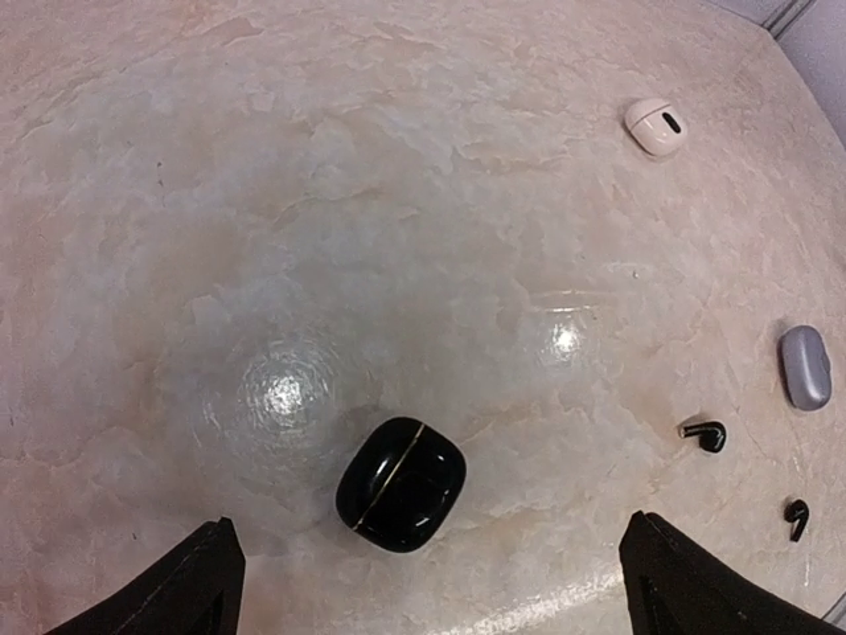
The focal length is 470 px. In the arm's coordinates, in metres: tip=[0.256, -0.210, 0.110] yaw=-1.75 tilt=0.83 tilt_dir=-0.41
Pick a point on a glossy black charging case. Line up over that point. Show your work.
Glossy black charging case: at (403, 479)
Spot straight below the gripper: (379, 520)
Error right in the image ≈ 0.010 m
Error up in the image ≈ 0.017 m
Image right, in the arm's axes = (cos(yaw), sin(yaw)) = (cos(-1.75), sin(-1.75)) = (-0.178, -0.984)
Image up, in the arm's axes = (-sin(yaw), cos(yaw)) = (0.984, -0.178)
Move = error right * image right + error up * image up = 0.010 * (-0.178, -0.984) + 0.017 * (0.984, -0.178) = (0.015, -0.013) m
New position = tip + move = (0.256, -0.210) + (0.015, -0.013) = (0.271, -0.223) m
Length of the move = sqrt(0.015^2 + (-0.013)^2) = 0.01985 m
Lined up already (within 0.02 m)? 0.01985 < 0.02, so yes
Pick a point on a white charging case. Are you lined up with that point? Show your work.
White charging case: at (656, 126)
Spot straight below the gripper: (379, 520)
Error right in the image ≈ 0.192 m
Error up in the image ≈ 0.238 m
Image right, in the arm's axes = (cos(yaw), sin(yaw)) = (cos(-1.75), sin(-1.75)) = (-0.178, -0.984)
Image up, in the arm's axes = (-sin(yaw), cos(yaw)) = (0.984, -0.178)
Move = error right * image right + error up * image up = 0.192 * (-0.178, -0.984) + 0.238 * (0.984, -0.178) = (0.200, -0.231) m
New position = tip + move = (0.256, -0.210) + (0.200, -0.231) = (0.456, -0.441) m
Length of the move = sqrt(0.200^2 + (-0.231)^2) = 0.306 m
Lined up (within 0.02 m)? 0.306 >= 0.02, so no
